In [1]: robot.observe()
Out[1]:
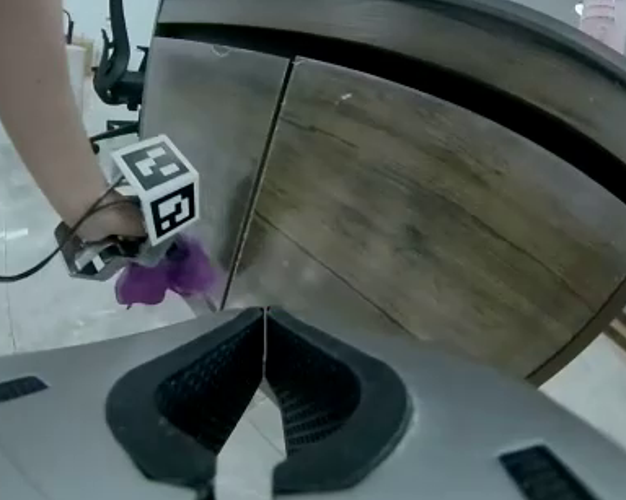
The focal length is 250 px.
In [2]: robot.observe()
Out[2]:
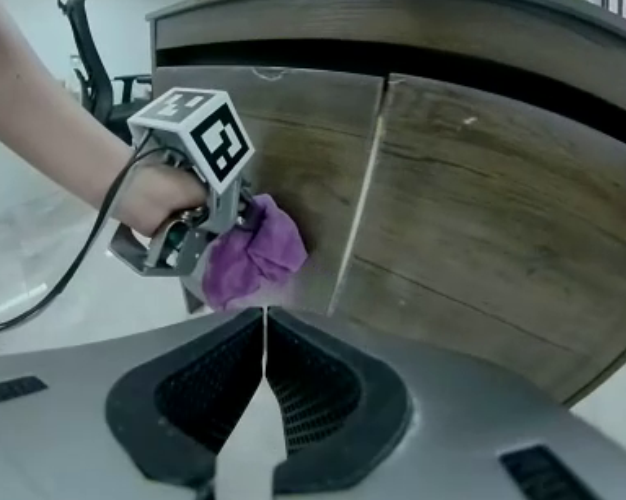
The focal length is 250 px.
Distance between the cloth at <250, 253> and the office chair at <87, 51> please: 1.135 m
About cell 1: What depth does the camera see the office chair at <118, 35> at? 0.592 m
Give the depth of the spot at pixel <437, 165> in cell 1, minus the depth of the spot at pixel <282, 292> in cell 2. -0.209 m
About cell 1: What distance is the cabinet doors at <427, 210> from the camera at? 0.206 m
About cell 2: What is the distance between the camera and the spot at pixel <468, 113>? 0.168 m
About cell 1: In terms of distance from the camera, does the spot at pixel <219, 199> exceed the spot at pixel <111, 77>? No
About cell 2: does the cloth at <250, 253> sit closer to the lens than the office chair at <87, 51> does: Yes
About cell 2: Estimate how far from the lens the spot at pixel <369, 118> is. 0.204 m
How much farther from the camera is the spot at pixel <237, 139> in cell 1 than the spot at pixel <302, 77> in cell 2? 0.080 m
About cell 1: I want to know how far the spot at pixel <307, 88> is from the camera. 0.215 m
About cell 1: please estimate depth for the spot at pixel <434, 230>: 0.209 m
